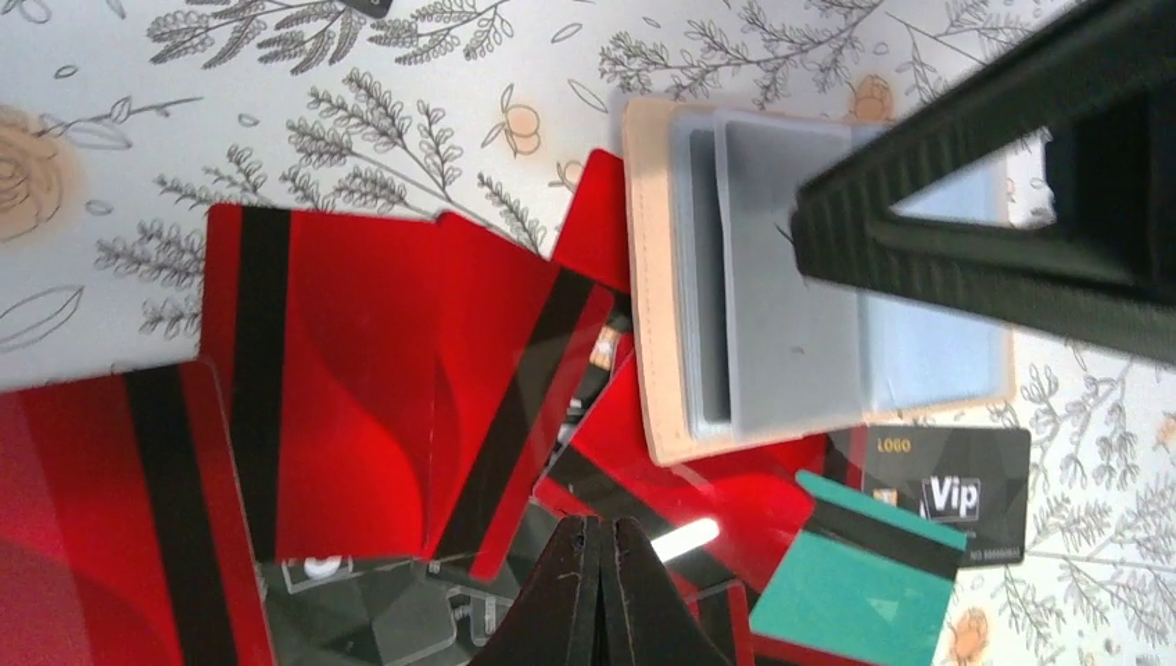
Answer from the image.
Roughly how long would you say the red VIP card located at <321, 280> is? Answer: approximately 8.4 cm
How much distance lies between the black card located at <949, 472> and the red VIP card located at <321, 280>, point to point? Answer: approximately 22.4 cm
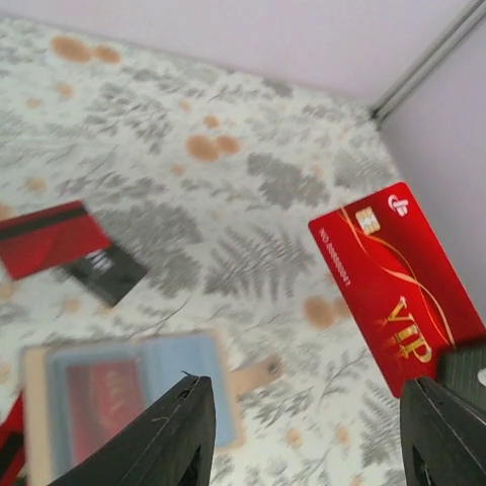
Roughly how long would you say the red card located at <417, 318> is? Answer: approximately 7.8 cm
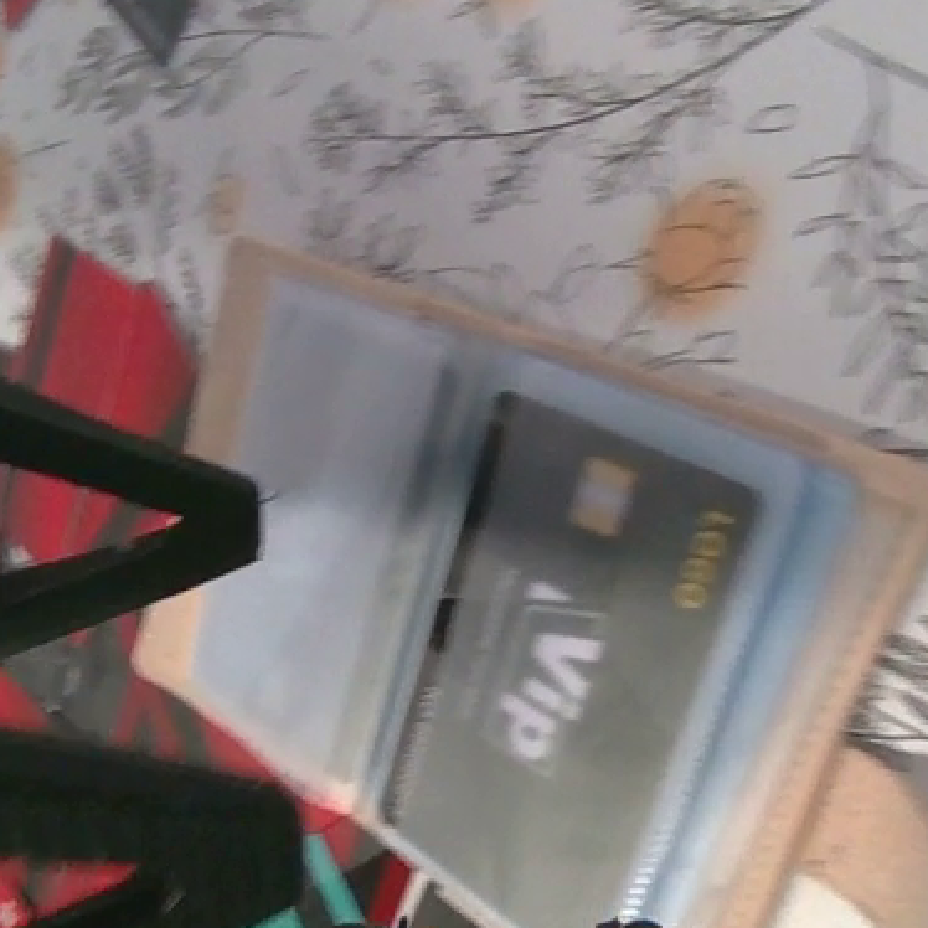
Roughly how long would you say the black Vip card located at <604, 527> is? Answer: approximately 8.4 cm
